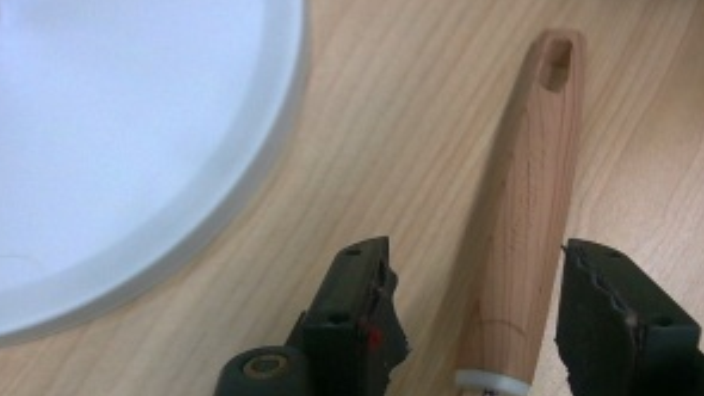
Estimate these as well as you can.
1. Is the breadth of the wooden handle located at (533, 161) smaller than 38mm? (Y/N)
Y
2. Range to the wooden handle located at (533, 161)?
Approximately 0.150m
